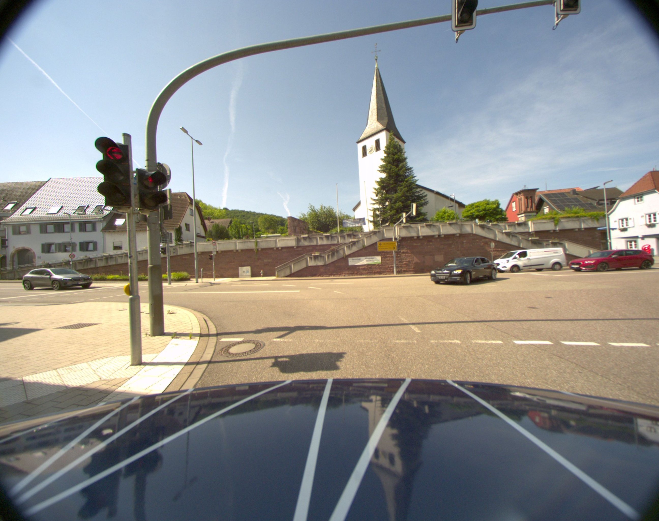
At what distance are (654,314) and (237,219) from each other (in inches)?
2077

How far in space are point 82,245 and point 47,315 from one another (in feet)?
118

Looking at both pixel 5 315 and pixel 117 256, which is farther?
pixel 117 256

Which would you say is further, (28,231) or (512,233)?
(28,231)

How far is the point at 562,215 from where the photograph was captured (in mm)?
27639

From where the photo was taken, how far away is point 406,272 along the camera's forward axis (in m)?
25.0

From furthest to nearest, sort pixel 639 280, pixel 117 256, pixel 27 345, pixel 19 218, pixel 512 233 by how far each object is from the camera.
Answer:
pixel 19 218
pixel 117 256
pixel 512 233
pixel 639 280
pixel 27 345

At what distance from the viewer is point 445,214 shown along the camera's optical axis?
3678 centimetres

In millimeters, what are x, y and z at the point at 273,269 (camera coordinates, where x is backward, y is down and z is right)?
(-28688, 810, -7106)

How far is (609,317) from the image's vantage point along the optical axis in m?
5.91

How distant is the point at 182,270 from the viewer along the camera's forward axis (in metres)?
29.2

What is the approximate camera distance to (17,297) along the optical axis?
14502mm

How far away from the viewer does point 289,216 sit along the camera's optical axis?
110ft

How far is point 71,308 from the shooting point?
948 centimetres

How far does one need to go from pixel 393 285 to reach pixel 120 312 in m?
13.0

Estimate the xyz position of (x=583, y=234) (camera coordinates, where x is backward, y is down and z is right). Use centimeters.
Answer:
(-2608, -321, 2848)

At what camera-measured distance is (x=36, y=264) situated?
111 ft

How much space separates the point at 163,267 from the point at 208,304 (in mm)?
24676

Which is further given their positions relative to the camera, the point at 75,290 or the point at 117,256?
the point at 117,256

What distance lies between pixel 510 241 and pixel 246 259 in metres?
29.5

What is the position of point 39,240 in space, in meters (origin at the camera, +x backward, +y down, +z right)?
(-33.18, -3.25, -41.75)

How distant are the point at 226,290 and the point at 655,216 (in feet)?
150

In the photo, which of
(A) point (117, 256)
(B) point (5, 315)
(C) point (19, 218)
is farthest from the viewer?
(C) point (19, 218)
